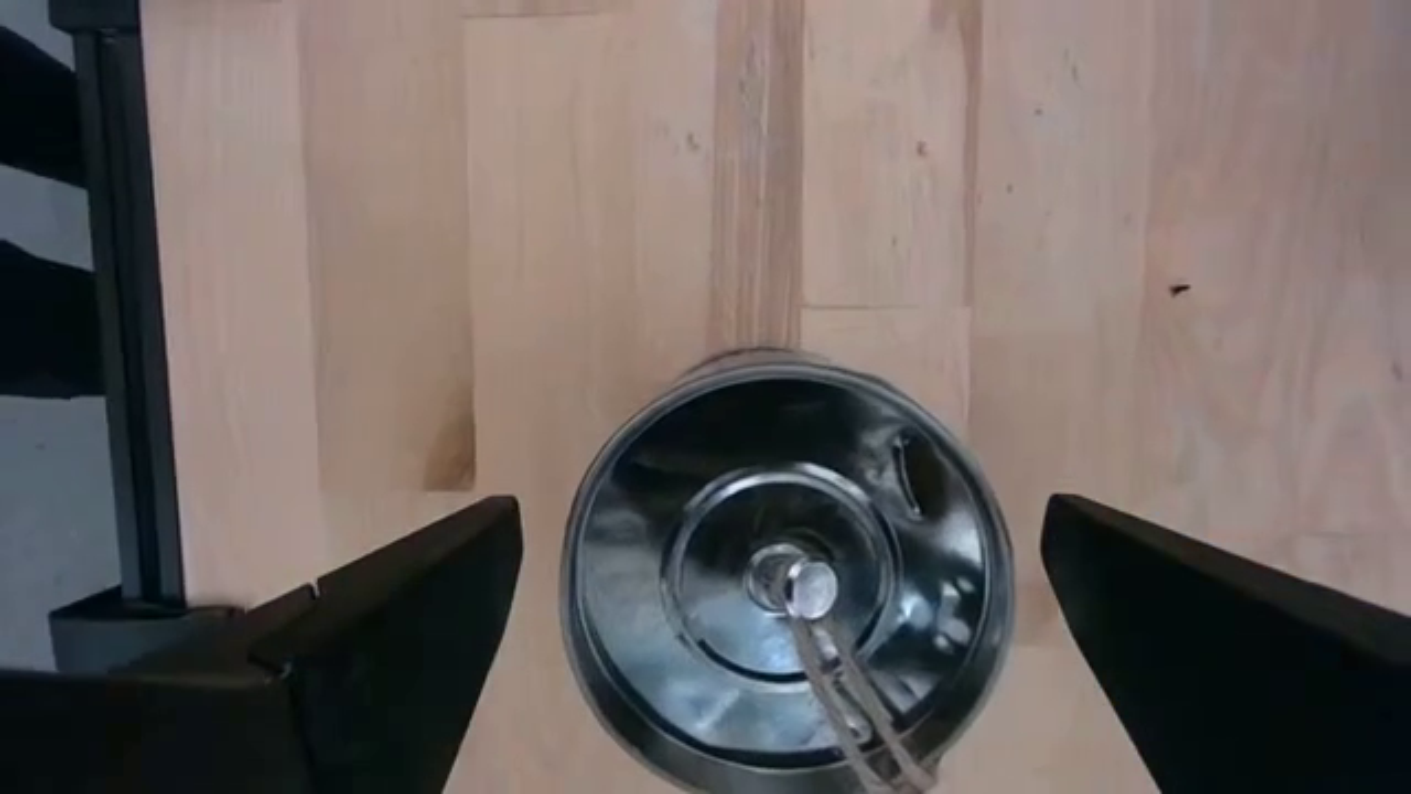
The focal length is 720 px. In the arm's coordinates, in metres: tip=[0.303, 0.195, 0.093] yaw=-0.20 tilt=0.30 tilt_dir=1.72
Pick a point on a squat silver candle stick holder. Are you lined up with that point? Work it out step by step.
Squat silver candle stick holder: at (785, 578)
Where the gripper would land: (778, 515)
Gap right in the image: about 0.001 m
Gap up in the image: about -0.009 m
Image right, in the arm's axes = (cos(yaw), sin(yaw)) = (cos(-0.20), sin(-0.20)) = (0.980, -0.199)
Image up, in the arm's axes = (-sin(yaw), cos(yaw)) = (0.199, 0.980)
Move = gap right * image right + gap up * image up = 0.001 * (0.980, -0.199) + (-0.009) * (0.199, 0.980) = (-0.001, -0.009) m
New position = tip + move = (0.303, 0.195) + (-0.001, -0.009) = (0.302, 0.186) m
Distance to move = sqrt((-0.001)^2 + (-0.009)^2) = 0.009 m
Lined up (within 0.02 m)? 0.009 < 0.02, so yes
